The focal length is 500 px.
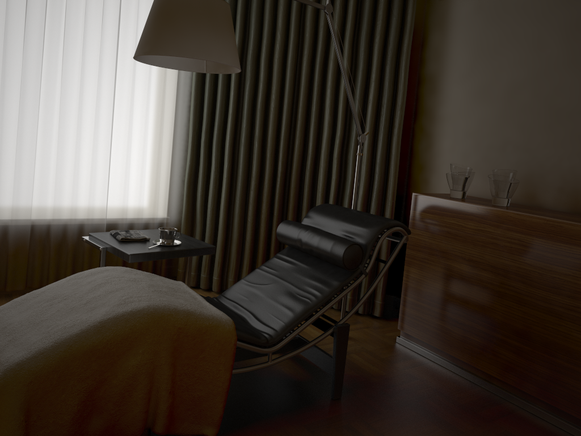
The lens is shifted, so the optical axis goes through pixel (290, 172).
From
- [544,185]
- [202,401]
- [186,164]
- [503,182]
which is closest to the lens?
[202,401]

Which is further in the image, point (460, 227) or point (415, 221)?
point (415, 221)

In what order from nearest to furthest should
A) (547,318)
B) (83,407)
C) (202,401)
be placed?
(83,407)
(202,401)
(547,318)

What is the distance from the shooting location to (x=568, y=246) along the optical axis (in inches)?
85.2

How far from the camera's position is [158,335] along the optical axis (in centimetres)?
174

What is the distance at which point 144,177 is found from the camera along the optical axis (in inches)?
139

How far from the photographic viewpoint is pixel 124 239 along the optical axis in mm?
2649

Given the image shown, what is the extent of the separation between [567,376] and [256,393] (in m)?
1.35

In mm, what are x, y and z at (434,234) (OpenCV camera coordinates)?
(796, 341, 2762)

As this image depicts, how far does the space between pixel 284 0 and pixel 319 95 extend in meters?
0.68

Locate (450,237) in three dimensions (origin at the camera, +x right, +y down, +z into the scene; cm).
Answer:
(85, 34, 268)

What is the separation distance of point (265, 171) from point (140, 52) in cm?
165

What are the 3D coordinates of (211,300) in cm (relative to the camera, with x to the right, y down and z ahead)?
(-38, 61, 241)

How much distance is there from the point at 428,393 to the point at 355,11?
234 cm

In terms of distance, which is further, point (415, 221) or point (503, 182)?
point (415, 221)

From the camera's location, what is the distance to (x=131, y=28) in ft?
11.1

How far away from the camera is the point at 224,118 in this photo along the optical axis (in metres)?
3.55

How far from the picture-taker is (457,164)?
2890 millimetres

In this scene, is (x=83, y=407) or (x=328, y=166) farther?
(x=328, y=166)

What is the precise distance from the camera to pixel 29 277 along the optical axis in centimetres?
322

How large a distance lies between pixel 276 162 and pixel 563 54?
6.16 ft

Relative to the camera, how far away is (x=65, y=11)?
3.14m

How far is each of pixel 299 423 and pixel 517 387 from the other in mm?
1062
